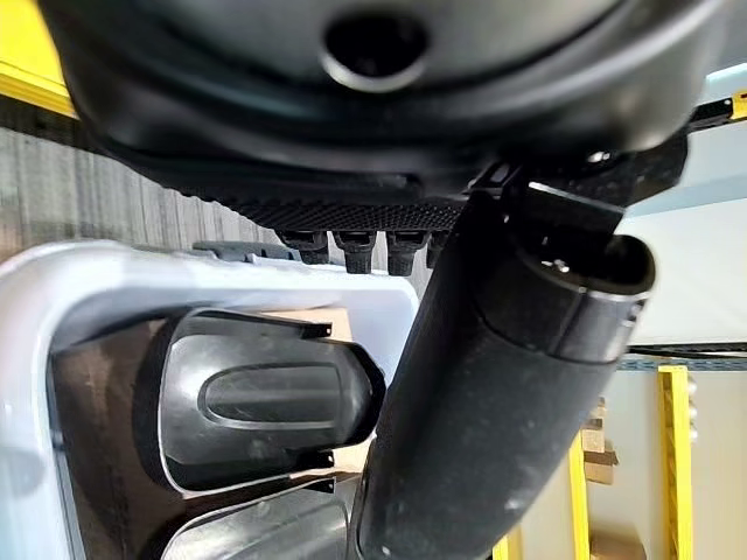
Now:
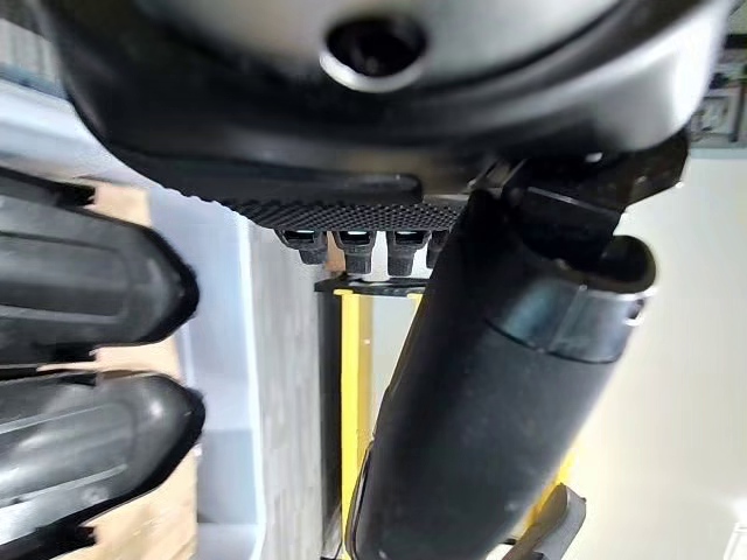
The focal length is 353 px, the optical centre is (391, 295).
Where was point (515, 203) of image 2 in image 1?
on the gripper
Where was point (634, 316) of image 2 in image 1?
on the gripper
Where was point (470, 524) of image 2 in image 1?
on the gripper
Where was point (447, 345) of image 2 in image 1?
on the gripper
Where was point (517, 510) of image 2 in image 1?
on the gripper
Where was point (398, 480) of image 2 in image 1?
on the gripper
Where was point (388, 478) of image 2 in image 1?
on the gripper
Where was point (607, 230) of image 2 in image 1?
on the gripper
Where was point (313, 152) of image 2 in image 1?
on the gripper
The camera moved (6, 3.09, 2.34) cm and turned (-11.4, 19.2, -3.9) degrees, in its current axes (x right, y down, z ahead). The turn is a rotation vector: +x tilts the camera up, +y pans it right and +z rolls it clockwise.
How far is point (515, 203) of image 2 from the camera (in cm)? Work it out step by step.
Same point in image 1: it moves with the camera, so can't triangulate
Estimated depth ≈ 5.2 cm
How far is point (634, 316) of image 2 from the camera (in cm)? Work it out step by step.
Same point in image 1: it moves with the camera, so can't triangulate
Estimated depth ≈ 4.9 cm
